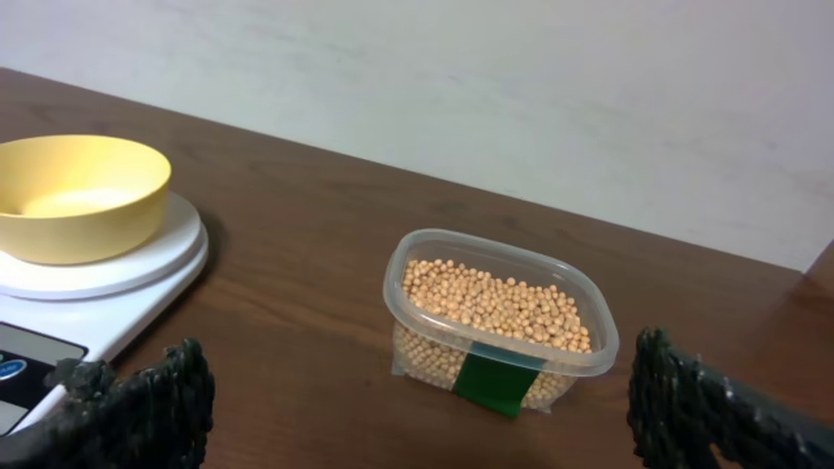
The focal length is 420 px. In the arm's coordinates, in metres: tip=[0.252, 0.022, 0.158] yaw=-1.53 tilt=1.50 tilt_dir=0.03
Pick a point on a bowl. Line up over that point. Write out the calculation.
Bowl: at (82, 181)
Spot straight below the gripper: below the image
Offset right in the image ≈ -0.246 m
Offset up in the image ≈ 0.237 m
Image right, in the arm's axes = (cos(yaw), sin(yaw)) = (cos(-1.53), sin(-1.53)) = (0.041, -0.999)
Image up, in the arm's axes = (-sin(yaw), cos(yaw)) = (0.999, 0.041)
Move = offset right * image right + offset up * image up = -0.246 * (0.041, -0.999) + 0.237 * (0.999, 0.041) = (0.227, 0.255) m
Target = tip + move = (0.252, 0.022) + (0.227, 0.255) = (0.479, 0.277) m
Distance to move = sqrt(0.227^2 + 0.255^2) = 0.341 m
Lined up before moving (within 0.02 m)? 0.341 >= 0.02, so no
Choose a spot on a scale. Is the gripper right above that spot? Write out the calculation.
Scale: at (76, 308)
Spot straight below the gripper: below the image
Offset right in the image ≈ -0.195 m
Offset up in the image ≈ 0.145 m
Image right, in the arm's axes = (cos(yaw), sin(yaw)) = (cos(-1.53), sin(-1.53)) = (0.041, -0.999)
Image up, in the arm's axes = (-sin(yaw), cos(yaw)) = (0.999, 0.041)
Move = offset right * image right + offset up * image up = -0.195 * (0.041, -0.999) + 0.145 * (0.999, 0.041) = (0.137, 0.201) m
Target = tip + move = (0.252, 0.022) + (0.137, 0.201) = (0.389, 0.223) m
Distance to move = sqrt(0.137^2 + 0.201^2) = 0.243 m
Lined up (within 0.02 m)? 0.243 >= 0.02, so no
